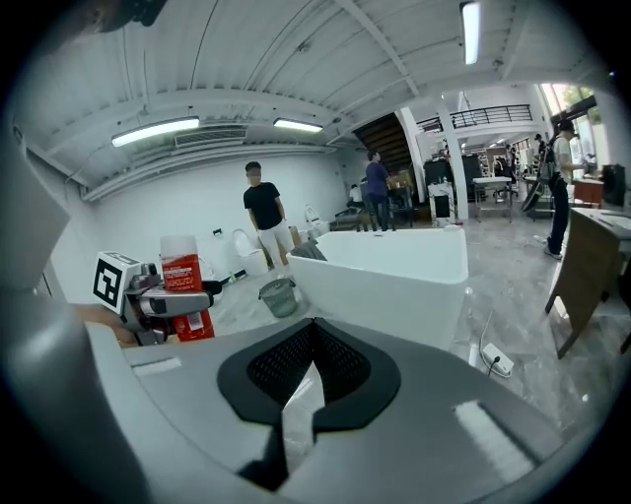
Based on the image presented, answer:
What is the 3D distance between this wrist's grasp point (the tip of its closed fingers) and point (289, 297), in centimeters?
144.1

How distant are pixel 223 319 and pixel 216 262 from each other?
1.46m

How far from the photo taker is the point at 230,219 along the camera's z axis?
283.8 cm

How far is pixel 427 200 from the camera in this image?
299.0cm

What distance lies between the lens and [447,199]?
212.8cm

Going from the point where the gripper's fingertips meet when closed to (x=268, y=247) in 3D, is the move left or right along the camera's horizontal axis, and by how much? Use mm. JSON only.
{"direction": "left", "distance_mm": 640}

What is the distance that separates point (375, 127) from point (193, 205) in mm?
4678

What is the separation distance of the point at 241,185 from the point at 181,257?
3.42 metres

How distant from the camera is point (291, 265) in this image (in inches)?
58.17

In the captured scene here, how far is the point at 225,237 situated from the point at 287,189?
1.92m

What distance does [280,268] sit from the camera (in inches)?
83.62

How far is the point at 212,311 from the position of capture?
185.2cm

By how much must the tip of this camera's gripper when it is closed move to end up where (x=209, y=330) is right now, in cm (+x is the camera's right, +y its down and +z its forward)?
(-16.3, 8.0, 8.4)

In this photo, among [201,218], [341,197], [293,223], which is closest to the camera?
[201,218]

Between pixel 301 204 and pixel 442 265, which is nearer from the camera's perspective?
pixel 442 265

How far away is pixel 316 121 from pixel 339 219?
277.9 centimetres

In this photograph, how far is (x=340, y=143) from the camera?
404.2cm

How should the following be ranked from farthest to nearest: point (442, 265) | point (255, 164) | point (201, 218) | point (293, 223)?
point (293, 223) → point (201, 218) → point (255, 164) → point (442, 265)

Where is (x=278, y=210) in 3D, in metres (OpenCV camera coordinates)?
(-0.495, -0.489, 1.906)

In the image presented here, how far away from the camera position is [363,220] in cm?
401.6

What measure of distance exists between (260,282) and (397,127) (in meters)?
4.84

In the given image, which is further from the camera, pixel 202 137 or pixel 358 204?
pixel 358 204

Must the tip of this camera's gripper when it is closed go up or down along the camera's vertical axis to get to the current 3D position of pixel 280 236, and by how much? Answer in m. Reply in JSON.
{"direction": "up", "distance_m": 0.194}

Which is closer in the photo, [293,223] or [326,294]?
[326,294]

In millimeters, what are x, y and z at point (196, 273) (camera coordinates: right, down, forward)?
(-180, 40, 189)

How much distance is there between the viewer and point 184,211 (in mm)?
2250

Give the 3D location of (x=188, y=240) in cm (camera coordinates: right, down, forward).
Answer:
(-19.4, -1.0, 18.7)
